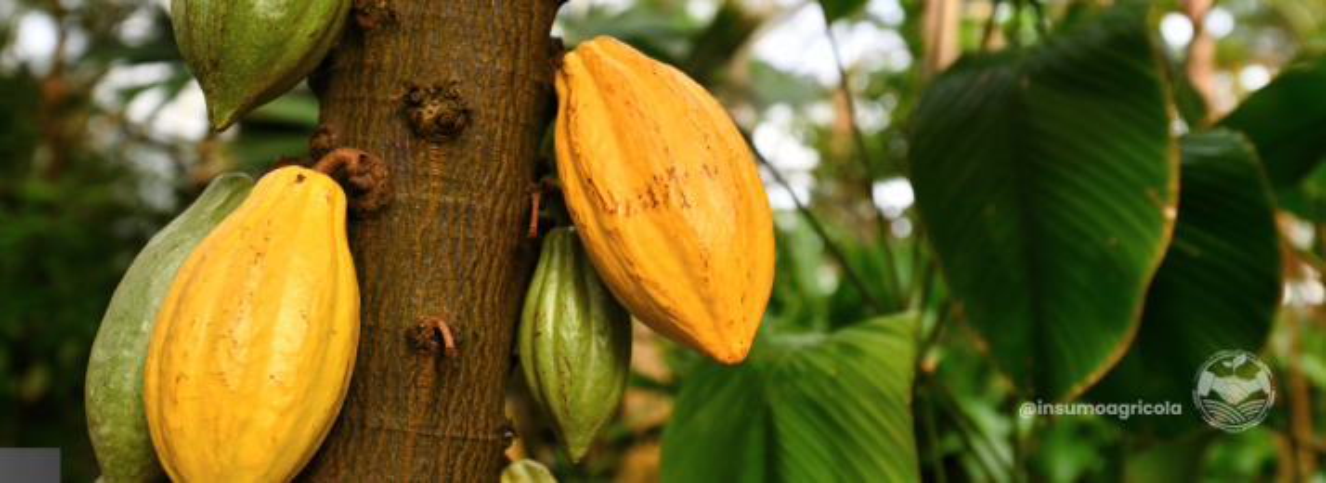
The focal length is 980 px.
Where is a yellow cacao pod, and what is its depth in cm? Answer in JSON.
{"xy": [663, 197], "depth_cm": 48.0}
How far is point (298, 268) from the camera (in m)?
0.46
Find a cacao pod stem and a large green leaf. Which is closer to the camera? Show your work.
Cacao pod stem: at (361, 177), depth ≈ 50.9 cm
Large green leaf: at (1204, 281), depth ≈ 83.6 cm
Comparison: 50.9 < 83.6
Answer: cacao pod stem
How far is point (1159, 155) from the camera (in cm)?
73.8
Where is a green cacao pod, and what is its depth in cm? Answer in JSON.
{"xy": [572, 344], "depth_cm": 52.7}
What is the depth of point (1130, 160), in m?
0.75
